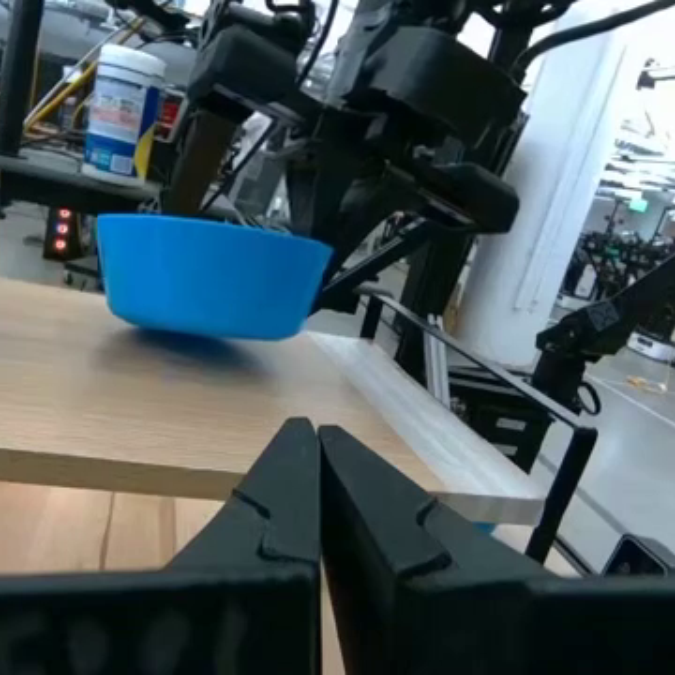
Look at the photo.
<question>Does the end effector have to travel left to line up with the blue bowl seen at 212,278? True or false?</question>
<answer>True.</answer>
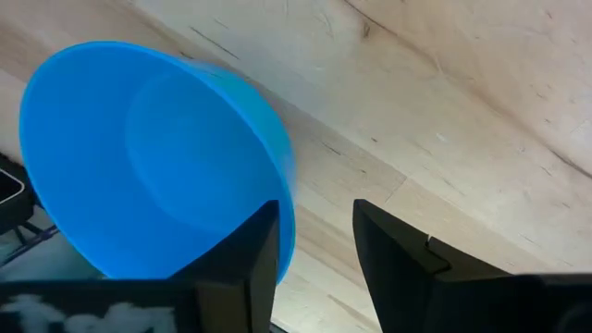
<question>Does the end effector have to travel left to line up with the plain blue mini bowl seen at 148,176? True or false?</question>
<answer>True.</answer>
